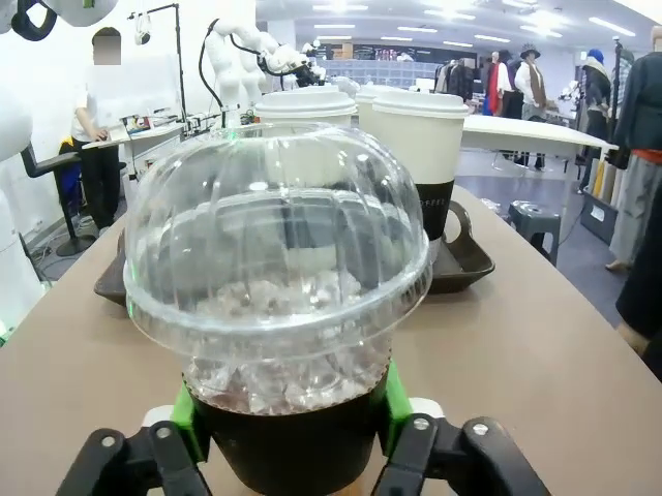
I need to know which is nearer the camera, the surface at column 574, row 275 or the surface at column 575, row 55.
(A) the surface at column 574, row 275 (B) the surface at column 575, row 55
(A)
need distance the surface at column 574, row 275 to the surface at column 339, row 101
(A) 4.76 meters (B) 2.36 meters
(B)
Less than 0.5 meters from the camera: is that where the surface at column 339, row 101 is?
(A) No (B) Yes
(B)
distance from the surface at column 187, row 18 to the surface at column 575, row 55?
(A) 2.93 meters (B) 1.56 meters (C) 5.53 meters
(C)
what is distance of the surface at column 639, row 122 to the camera
(A) 3.05 meters (B) 1.66 meters (C) 0.90 meters
(B)
Of the surface at column 273, row 105 and the surface at column 187, row 18, which has the smaller depth?
(A) the surface at column 273, row 105 (B) the surface at column 187, row 18
(A)
